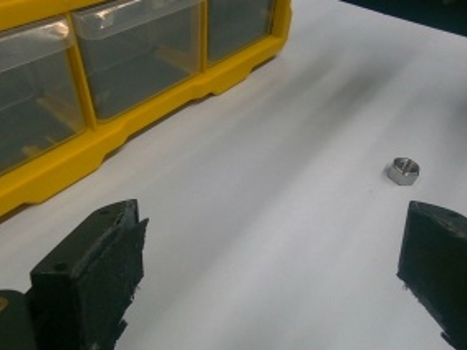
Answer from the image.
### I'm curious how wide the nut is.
about 22 mm

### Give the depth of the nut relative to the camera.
about 292 mm

